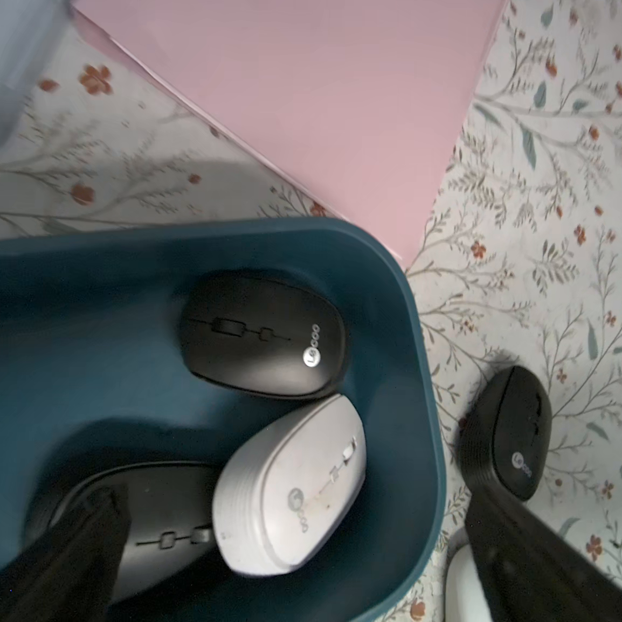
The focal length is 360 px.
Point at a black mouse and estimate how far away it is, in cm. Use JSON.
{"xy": [262, 333], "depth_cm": 18.3}
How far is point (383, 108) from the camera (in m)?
0.257
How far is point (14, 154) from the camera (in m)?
0.178
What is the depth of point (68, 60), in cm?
19.0
